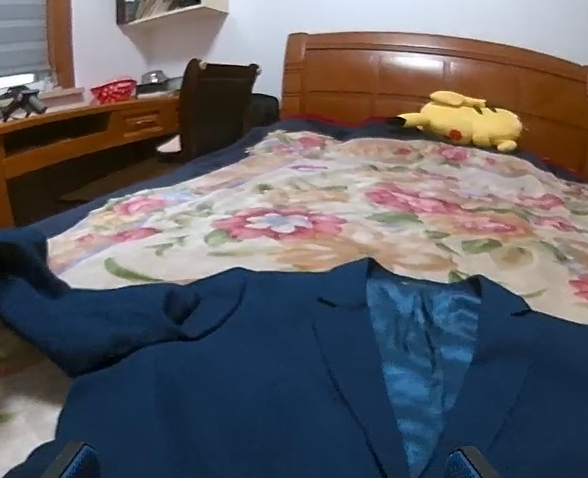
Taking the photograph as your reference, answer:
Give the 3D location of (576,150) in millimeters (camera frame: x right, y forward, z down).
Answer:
(1176, 1442, -436)

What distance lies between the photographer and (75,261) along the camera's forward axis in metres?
0.544

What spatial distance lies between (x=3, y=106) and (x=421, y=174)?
4.782ft

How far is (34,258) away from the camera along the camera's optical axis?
1.149 feet

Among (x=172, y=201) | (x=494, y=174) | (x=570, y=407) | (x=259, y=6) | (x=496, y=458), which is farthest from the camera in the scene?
(x=259, y=6)

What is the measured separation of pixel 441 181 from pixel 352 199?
414 mm

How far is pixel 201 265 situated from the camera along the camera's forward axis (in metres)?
0.516

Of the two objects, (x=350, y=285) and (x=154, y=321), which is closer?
(x=154, y=321)

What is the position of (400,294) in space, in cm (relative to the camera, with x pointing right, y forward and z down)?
(11.1, 41.9, 5.5)

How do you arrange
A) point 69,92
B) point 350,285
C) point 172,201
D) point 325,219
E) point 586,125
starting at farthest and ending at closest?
point 69,92, point 586,125, point 172,201, point 325,219, point 350,285

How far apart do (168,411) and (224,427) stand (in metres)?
0.036

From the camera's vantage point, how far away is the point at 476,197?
3.202 feet

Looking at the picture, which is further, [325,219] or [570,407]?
[325,219]

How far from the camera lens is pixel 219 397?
25.6 centimetres

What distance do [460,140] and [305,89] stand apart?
74.5cm

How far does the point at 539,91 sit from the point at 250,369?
175.8 centimetres

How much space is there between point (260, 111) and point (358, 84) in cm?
44.0

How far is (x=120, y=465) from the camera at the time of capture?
0.199m

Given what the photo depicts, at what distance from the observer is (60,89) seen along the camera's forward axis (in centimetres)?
159.9

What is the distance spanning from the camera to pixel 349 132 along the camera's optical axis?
62.38 inches

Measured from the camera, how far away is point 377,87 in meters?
1.712

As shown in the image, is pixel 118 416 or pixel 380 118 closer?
pixel 118 416

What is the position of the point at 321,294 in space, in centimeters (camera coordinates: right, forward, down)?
(2.8, 42.5, 5.7)
